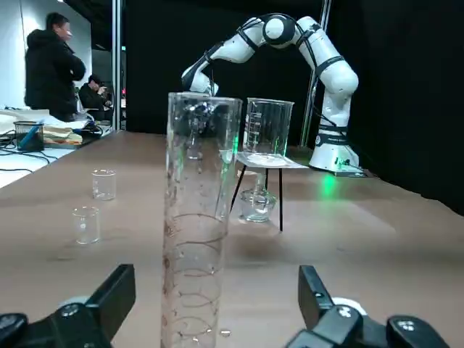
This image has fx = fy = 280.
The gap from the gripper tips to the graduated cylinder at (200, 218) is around 4.5 centimetres.
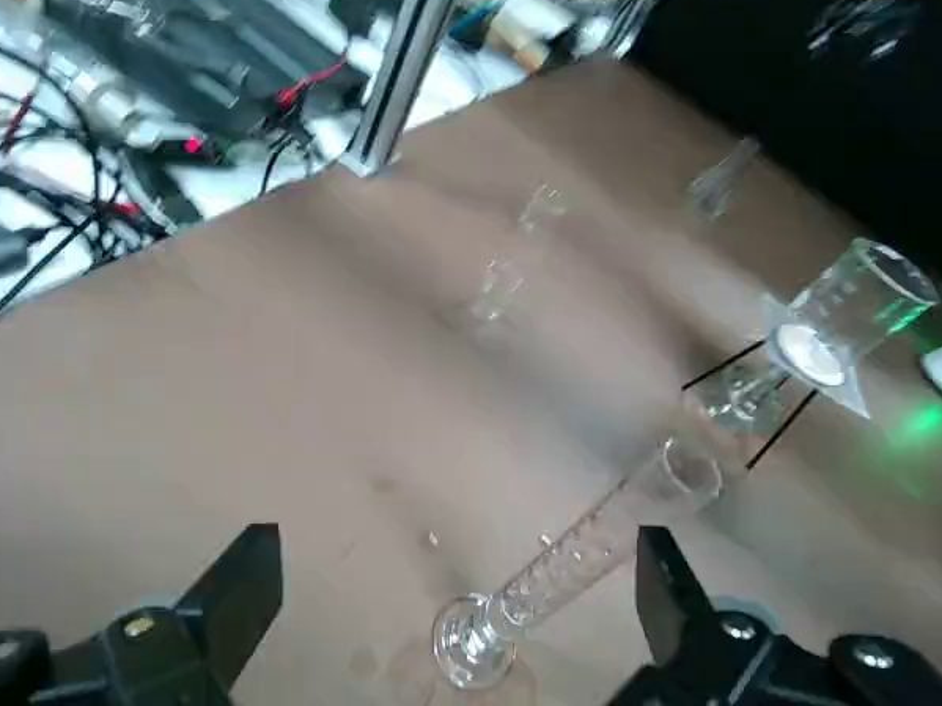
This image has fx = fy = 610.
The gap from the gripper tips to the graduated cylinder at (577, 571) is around 18.3 centimetres.
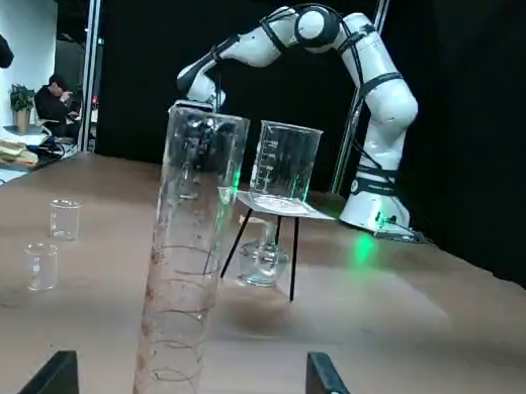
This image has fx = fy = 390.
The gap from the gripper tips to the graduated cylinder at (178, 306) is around 2.2 centimetres.
